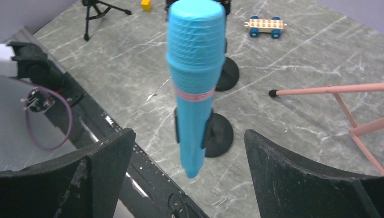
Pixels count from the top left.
Input: If the jaws kept going straight ahead, would they pass within 13 millimeters of the blue microphone at pixel (194, 81)? Answer yes or no.
Output: No.
Input: In this picture, how far from the camera is the blue microphone at pixel (194, 81)? Roughly is fine.
Output: ~149 millimeters.
